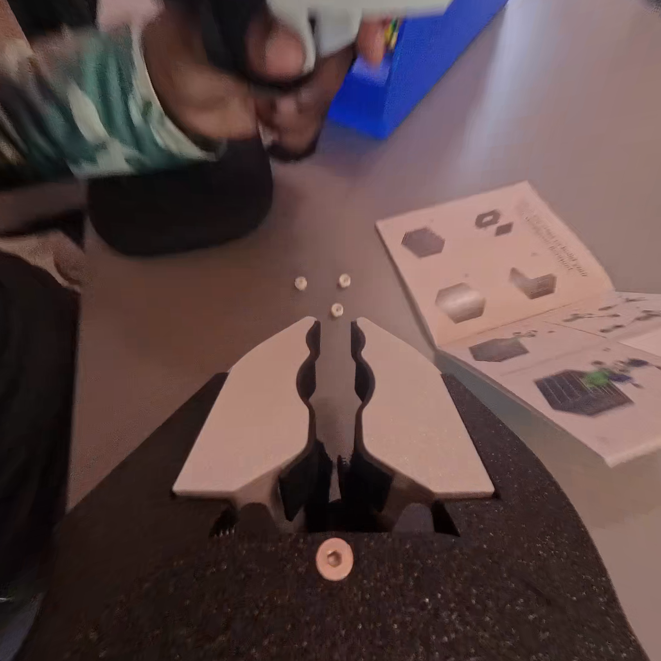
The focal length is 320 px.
(1) How much farther than the spot at pixel (613, 385) is the spot at pixel (476, 202) from the camera? No need to be exact.
Solution: Around 5 inches deeper.
(2) How far does the camera sit from the spot at pixel (348, 431)? No need to be exact.
Solution: Estimated at 7 inches.
(3) Along the viewing direction, how far away is the spot at pixel (167, 228)? No need to be exact.
Solution: Its depth is about 8 inches.
